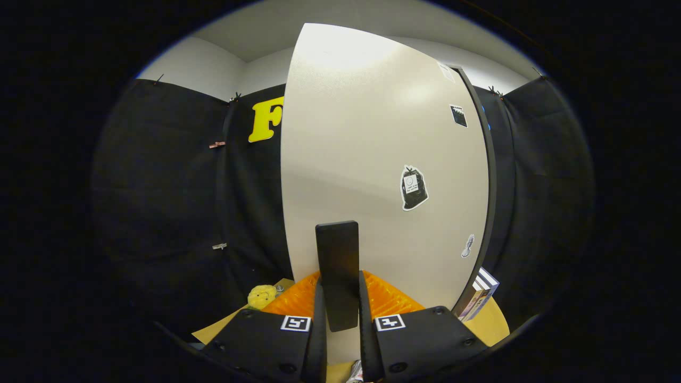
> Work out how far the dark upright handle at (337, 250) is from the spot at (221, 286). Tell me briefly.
Around 41.7 inches.
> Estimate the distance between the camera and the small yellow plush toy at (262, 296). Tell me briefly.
Roughly 20.2 inches from the viewpoint.
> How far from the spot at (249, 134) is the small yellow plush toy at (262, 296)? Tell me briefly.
About 35.1 inches.
